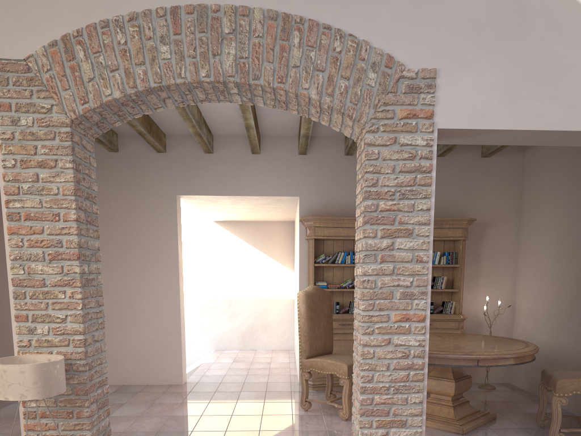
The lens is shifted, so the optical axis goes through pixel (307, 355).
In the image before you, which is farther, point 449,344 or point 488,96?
point 449,344

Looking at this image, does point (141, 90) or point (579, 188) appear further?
point (579, 188)

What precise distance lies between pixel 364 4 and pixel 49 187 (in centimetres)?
218

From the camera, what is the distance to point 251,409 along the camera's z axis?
5175mm

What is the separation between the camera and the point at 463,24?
122 inches

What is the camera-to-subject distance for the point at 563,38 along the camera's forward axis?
313cm

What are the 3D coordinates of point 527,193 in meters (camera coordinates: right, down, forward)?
(2.56, -1.88, 5.98)

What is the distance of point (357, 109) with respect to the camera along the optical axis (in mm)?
3131

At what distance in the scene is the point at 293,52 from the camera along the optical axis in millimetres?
3061

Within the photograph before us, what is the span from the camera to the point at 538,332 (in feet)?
18.9

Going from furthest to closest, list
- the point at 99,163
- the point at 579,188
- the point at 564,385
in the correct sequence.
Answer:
the point at 99,163, the point at 579,188, the point at 564,385

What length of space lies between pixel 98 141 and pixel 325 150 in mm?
2459

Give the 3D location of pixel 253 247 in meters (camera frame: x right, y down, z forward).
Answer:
(-0.95, -1.87, 8.94)

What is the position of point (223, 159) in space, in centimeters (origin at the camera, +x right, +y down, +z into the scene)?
(-97, -225, 591)

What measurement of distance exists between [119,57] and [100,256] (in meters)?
1.24

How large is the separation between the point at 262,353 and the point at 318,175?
356cm

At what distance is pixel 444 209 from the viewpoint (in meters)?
6.11

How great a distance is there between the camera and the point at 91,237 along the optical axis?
3403 millimetres

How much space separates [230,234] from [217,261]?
1.74 ft

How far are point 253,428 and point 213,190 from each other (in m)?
2.99

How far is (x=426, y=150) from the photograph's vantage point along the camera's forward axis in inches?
125

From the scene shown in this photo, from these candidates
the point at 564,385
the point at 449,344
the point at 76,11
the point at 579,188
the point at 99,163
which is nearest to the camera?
the point at 76,11

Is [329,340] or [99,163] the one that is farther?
[99,163]
